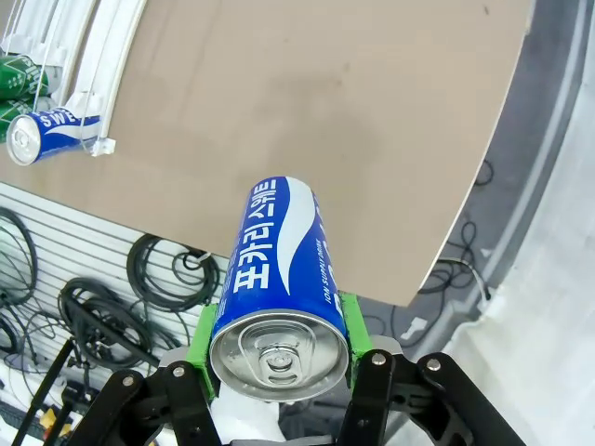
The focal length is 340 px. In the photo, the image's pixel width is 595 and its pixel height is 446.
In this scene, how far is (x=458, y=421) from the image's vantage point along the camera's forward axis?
0.079 m

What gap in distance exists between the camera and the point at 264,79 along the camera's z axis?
0.374 m

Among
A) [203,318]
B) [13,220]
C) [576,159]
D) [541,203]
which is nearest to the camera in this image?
[203,318]

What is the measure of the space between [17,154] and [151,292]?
42.5cm

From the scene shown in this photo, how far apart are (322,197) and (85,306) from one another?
0.554 meters

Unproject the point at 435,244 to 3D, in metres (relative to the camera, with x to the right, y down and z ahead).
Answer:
(0.202, 0.019, 0.471)

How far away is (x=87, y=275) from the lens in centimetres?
61.7

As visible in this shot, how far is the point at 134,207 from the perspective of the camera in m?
0.423

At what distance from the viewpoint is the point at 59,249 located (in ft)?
1.939

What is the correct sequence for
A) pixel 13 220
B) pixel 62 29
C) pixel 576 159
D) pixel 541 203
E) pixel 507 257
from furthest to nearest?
pixel 507 257 → pixel 541 203 → pixel 576 159 → pixel 13 220 → pixel 62 29

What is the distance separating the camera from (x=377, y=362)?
0.104 m

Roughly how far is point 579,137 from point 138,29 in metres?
1.761

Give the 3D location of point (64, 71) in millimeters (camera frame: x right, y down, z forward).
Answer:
(-310, -213, 335)

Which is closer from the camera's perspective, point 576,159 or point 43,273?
point 43,273

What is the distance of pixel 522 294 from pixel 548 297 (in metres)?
0.178

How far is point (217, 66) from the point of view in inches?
14.34

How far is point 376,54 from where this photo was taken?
14.51 inches

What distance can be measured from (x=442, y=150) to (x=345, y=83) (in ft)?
0.516

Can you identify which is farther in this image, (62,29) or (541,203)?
(541,203)

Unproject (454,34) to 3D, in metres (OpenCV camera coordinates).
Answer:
(0.205, -0.259, 0.359)

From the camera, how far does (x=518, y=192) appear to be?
1.439m

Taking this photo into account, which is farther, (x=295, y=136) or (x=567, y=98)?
(x=567, y=98)

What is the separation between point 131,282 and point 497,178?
1.545 m
